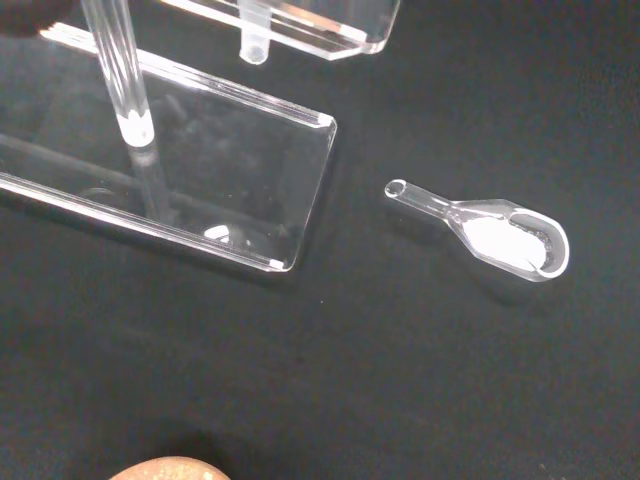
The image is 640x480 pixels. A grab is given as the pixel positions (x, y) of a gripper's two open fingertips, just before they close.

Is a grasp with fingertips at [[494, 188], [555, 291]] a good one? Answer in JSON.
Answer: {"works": true}

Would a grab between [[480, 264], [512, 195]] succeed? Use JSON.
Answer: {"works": true}

